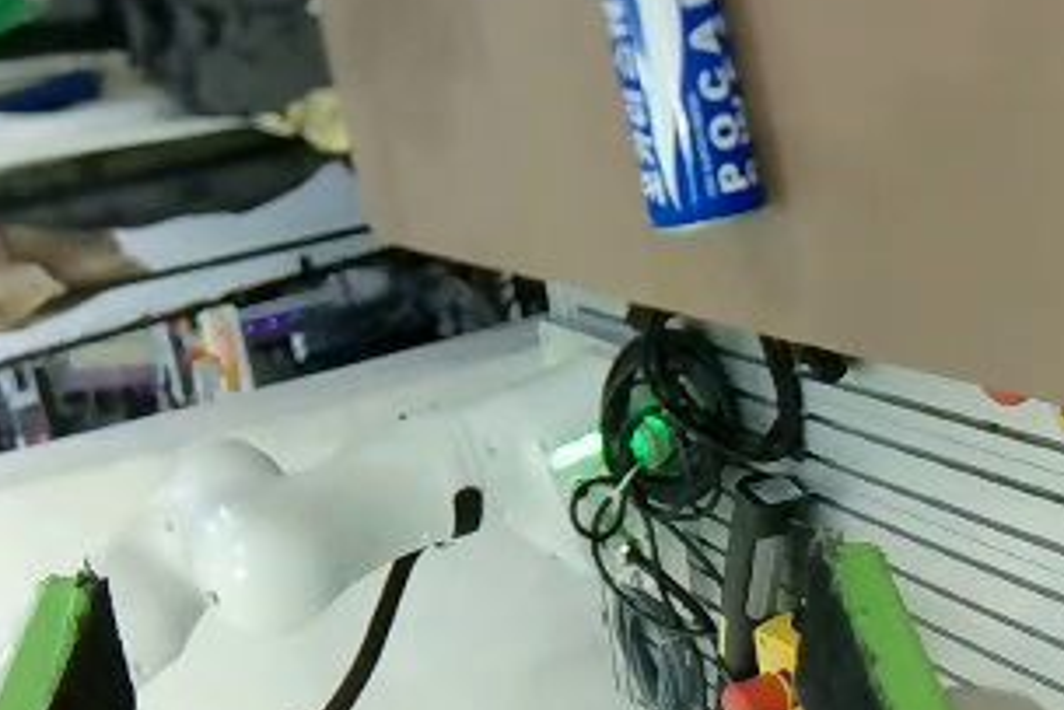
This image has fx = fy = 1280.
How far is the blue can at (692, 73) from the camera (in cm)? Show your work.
Actual size: about 5.1 cm
Endpoints: (621, 88), (735, 65)
Size in the image = sqrt((735 - 621)^2 + (88 - 65)^2) = 116 px
Distance = focal length * actual size / size in the image = 1280 * 5.1 / 116 = 56.3 cm
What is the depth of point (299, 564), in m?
0.907
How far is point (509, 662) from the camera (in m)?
1.868
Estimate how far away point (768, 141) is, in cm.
55.5
